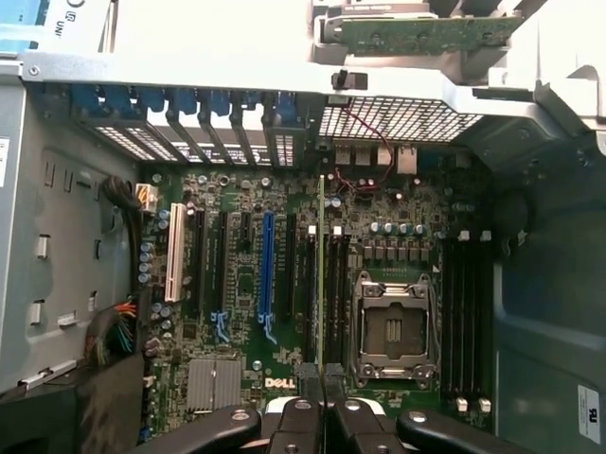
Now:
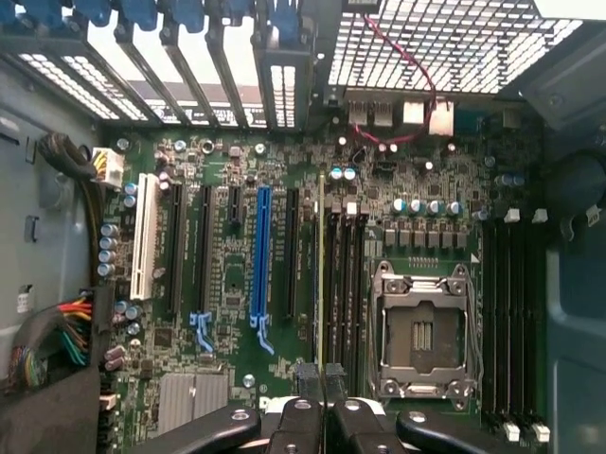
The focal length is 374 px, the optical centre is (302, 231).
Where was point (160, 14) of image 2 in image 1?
[198, 103]
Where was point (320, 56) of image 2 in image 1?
[312, 120]
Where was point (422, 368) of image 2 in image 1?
[393, 355]
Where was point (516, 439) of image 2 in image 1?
[464, 409]
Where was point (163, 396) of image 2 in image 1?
[190, 377]
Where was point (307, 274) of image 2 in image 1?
[302, 281]
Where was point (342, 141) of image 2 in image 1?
[330, 176]
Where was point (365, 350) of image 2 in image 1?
[349, 341]
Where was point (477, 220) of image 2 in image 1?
[438, 239]
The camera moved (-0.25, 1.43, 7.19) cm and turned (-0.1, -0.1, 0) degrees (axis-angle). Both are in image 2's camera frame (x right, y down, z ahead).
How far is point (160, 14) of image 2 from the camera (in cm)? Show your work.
In image 1: (198, 103)
Lens distortion: small
Without the rotation = (198, 103) rotated by (0.1, 0.1, 0) degrees = (199, 102)
Shift in y = 102 - 14 = 88 px
Pixels from centre = 102 - 231 = -129 px
Depth = (focal length × move down - pixels from centre × move ahead) / shift = (374 × 1.43 - (-129) × 7.19) / 88 = (534.82 - (-927.51)) / 88 = 1462.33 / 88 = 16.6 cm
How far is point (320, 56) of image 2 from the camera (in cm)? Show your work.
In image 1: (312, 120)
Lens distortion: small
Without the rotation = (312, 120) rotated by (0.1, 0.1, 0) degrees = (313, 119)
Shift in y = 119 - 56 = 63 px
Pixels from centre = 119 - 231 = -112 px
Depth = (focal length × move down - pixels from centre × move ahead) / shift = (374 × 1.43 - (-112) × 7.19) / 63 = (534.82 - (-805.28)) / 63 = 1340.1 / 63 = 21.3 cm
